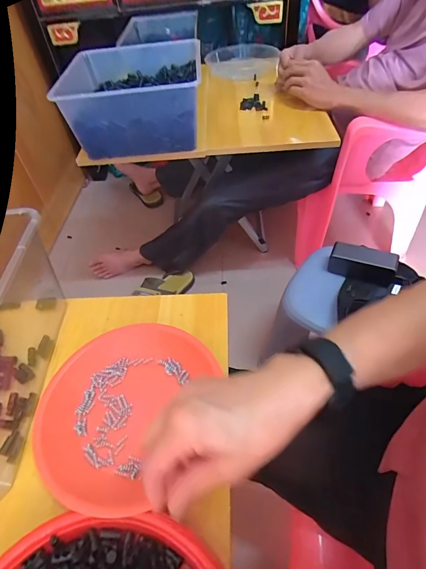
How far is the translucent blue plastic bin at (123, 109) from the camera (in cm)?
76.5
